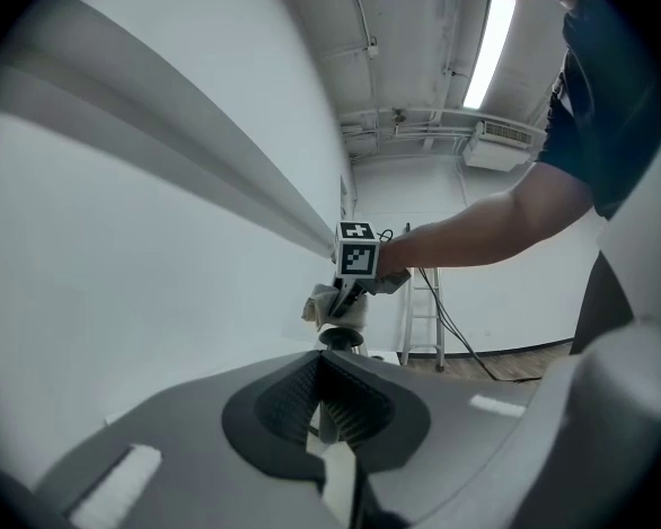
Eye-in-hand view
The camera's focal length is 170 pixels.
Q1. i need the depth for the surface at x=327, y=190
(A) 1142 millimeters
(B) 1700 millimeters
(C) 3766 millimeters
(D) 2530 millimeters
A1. (A) 1142 millimeters

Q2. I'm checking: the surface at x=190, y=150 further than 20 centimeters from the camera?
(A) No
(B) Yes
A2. (B) Yes

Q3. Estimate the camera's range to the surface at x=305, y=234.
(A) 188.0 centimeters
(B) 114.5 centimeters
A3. (B) 114.5 centimeters

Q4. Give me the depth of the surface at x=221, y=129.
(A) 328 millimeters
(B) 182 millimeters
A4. (A) 328 millimeters

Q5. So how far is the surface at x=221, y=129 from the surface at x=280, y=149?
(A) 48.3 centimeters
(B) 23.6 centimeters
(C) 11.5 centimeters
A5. (B) 23.6 centimeters

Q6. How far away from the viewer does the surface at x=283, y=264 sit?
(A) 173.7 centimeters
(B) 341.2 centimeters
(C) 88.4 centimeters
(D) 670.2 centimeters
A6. (C) 88.4 centimeters

